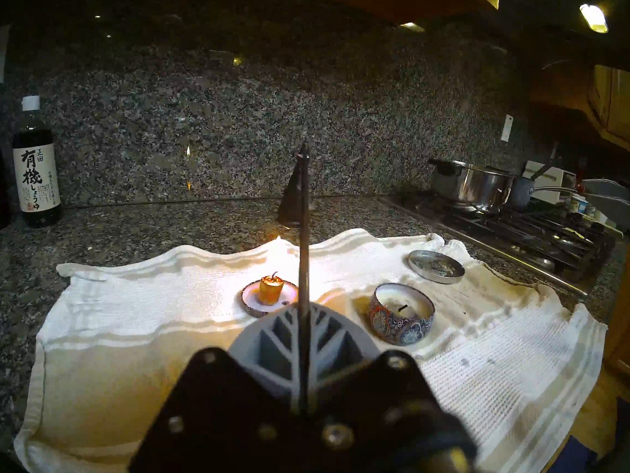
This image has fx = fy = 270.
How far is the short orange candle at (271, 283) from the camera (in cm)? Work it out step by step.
Physical size ≈ 3.3 cm
Opposite edges: (265, 304), (275, 272)
Size in the image = √((275 − 265)² + (304 − 272)²) = 34 px
Depth = focal length × physical size / size in the image = 270 × 3.3 / 34 = 26.2 cm
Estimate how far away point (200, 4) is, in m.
0.413
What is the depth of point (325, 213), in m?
0.583
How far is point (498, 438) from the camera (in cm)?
14.8
